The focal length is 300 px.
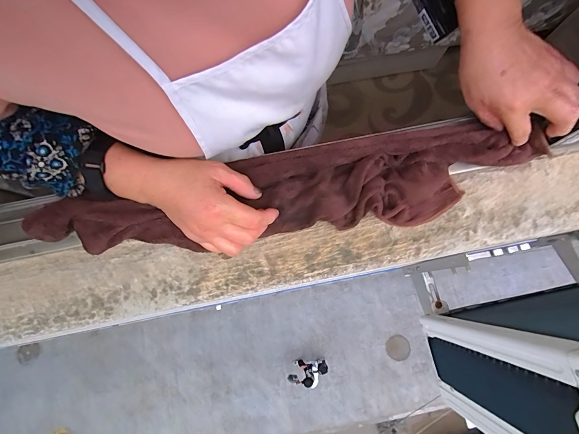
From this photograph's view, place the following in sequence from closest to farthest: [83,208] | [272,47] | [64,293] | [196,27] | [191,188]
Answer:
[196,27], [272,47], [191,188], [83,208], [64,293]

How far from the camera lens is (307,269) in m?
0.386

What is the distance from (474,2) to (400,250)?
0.906ft

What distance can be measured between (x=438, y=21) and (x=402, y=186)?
0.640 ft

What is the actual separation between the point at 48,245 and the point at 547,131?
0.625 metres

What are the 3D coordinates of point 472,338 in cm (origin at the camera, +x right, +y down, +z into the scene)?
(40.9, 27.3, 68.2)

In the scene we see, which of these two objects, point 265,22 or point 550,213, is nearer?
point 265,22

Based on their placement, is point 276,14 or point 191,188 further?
point 191,188

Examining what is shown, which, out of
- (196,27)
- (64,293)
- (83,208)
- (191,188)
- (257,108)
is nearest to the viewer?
(196,27)

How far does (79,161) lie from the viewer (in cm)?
31.6

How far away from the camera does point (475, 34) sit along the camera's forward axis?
32.0 centimetres

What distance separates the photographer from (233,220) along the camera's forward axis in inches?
12.80

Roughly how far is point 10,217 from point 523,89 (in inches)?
24.78

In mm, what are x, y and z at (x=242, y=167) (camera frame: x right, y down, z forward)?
(-58, -61, 376)

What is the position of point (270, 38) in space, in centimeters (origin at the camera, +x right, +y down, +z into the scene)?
(-1.4, -13.3, 22.6)

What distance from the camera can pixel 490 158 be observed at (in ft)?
1.186

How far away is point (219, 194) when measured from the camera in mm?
318

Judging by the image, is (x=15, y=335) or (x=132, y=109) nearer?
(x=132, y=109)

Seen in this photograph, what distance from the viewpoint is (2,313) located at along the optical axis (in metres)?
0.380

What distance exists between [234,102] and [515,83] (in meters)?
0.293

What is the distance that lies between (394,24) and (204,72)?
1.222 metres

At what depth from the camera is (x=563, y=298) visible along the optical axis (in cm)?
82.1

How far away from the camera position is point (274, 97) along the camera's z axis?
11.11 inches
